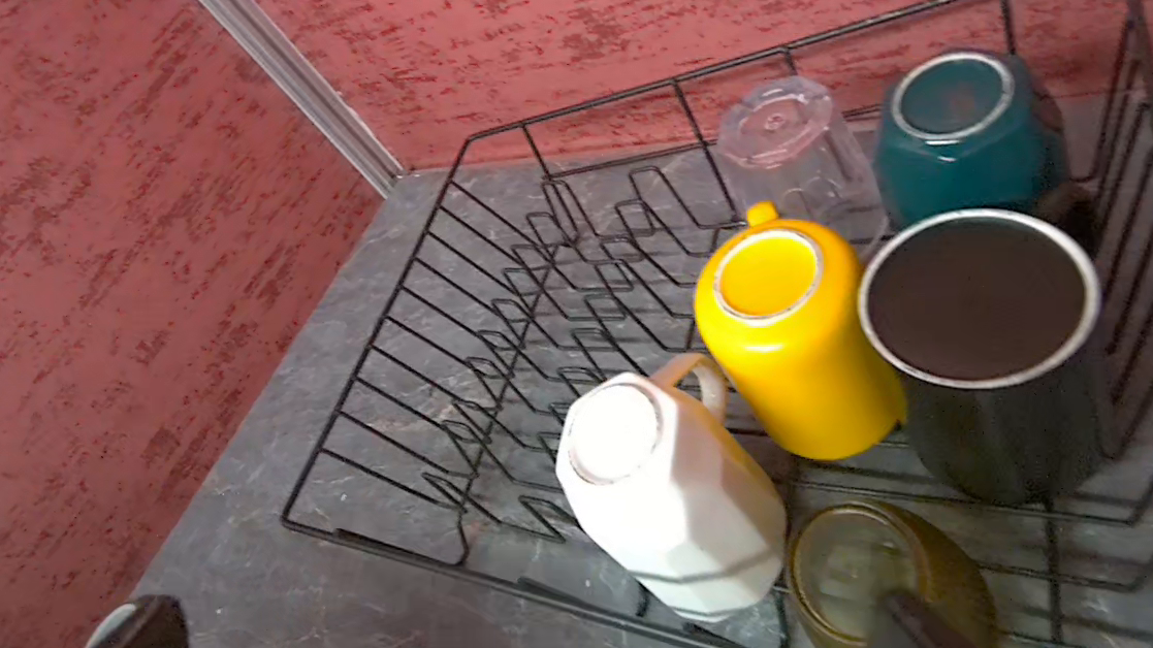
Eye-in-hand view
[request] To close the gap between the dark mug at 979,292 and the yellow mug at 793,352 by moving only the dark mug at 979,292, which way should the arm slide it in the image, right or left?
Options: left | right
[reply] left
[request] Is the left half of the image free of the dark mug at 979,292?
Options: no | yes
[reply] yes
[request] If you stood in front of the camera facing into its lens, which hand would be on the side of the yellow mug at 793,352: right or left?
Options: left | right
[reply] left
